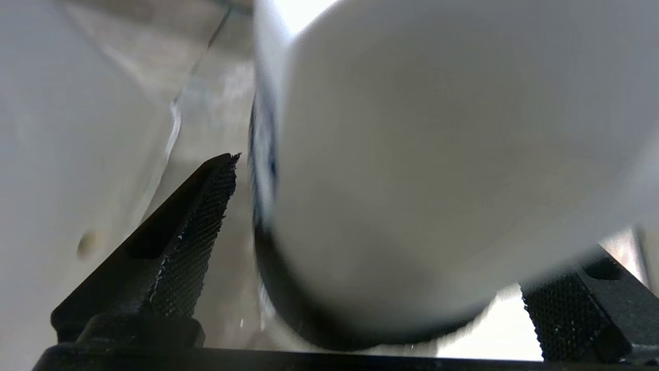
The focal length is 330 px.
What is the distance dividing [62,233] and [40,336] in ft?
0.192

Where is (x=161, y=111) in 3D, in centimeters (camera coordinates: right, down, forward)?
(-14.9, -6.6, 28.9)

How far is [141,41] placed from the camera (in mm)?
344

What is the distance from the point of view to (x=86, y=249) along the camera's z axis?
21.6cm

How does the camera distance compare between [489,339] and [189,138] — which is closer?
[489,339]

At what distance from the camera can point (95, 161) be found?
0.216 meters

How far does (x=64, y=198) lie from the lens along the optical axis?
0.637 ft

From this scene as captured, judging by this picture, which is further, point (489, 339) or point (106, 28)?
point (106, 28)

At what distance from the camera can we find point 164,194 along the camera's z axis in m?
0.287

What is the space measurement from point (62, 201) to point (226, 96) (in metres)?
0.182

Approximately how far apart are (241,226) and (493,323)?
21.4 centimetres

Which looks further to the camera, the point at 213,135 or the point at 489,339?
the point at 213,135

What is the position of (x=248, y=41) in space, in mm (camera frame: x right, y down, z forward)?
(-93, -163, 370)

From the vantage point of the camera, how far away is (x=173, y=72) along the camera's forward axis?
33.6 centimetres

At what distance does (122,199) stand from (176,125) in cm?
9.3

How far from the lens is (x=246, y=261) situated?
26.5cm

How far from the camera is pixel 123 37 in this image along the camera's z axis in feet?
1.124

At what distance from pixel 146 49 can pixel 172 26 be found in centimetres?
4.2

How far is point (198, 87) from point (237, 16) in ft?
0.358

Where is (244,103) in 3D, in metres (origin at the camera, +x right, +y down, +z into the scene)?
(-0.088, -0.084, 0.335)

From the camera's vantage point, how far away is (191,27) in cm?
36.4
